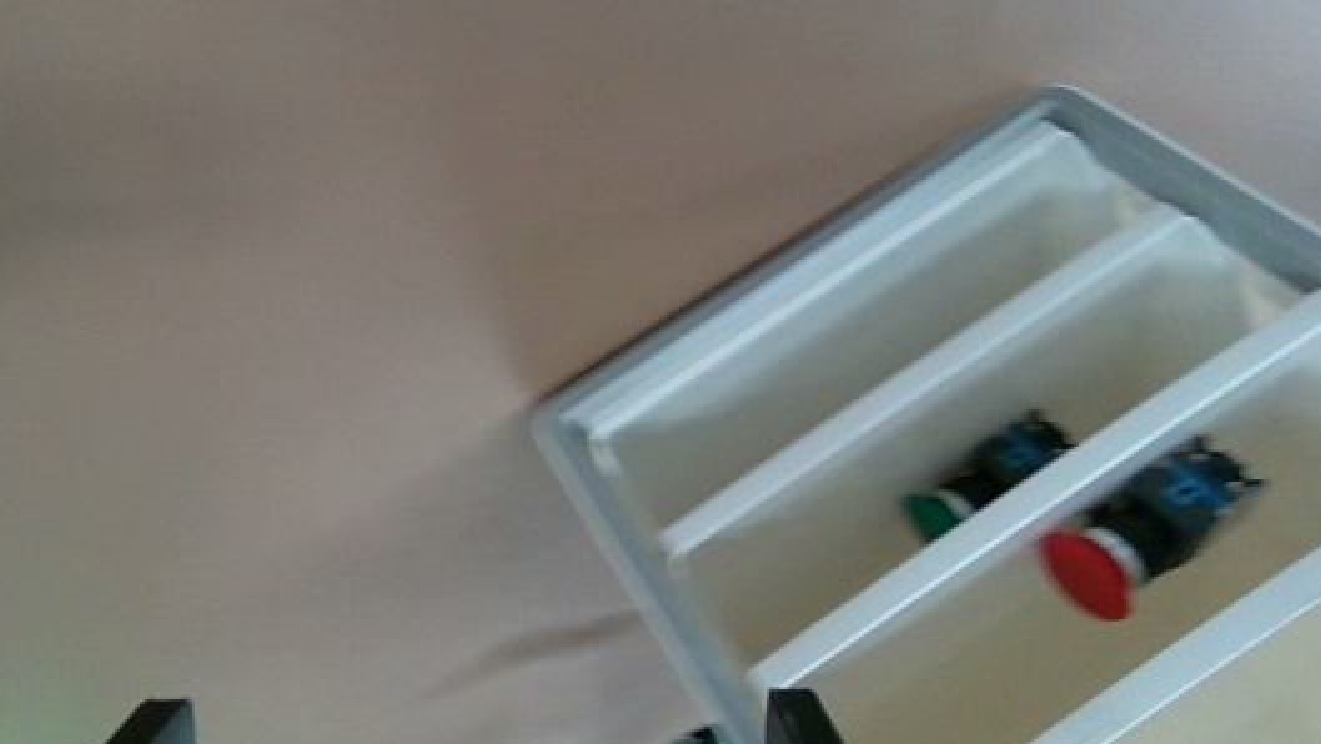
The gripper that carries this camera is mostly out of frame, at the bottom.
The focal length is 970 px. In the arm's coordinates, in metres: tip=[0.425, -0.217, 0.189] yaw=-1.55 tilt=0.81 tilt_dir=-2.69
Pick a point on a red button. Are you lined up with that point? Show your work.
Red button: at (1090, 572)
Where the gripper would land if it went straight down: (247, 132)
Error right in the image: about 0.250 m
Error up in the image: about -0.168 m
Image right, in the arm's axes = (cos(yaw), sin(yaw)) = (cos(-1.55), sin(-1.55)) = (0.021, -1.000)
Image up, in the arm's axes = (-sin(yaw), cos(yaw)) = (1.000, 0.021)
Move = error right * image right + error up * image up = 0.250 * (0.021, -1.000) + (-0.168) * (1.000, 0.021) = (-0.163, -0.254) m
Goal = tip + move = (0.425, -0.217) + (-0.163, -0.254) = (0.262, -0.471) m
Length of the move = sqrt((-0.163)^2 + (-0.254)^2) = 0.302 m
Lined up (within 0.02 m)? 0.302 >= 0.02, so no
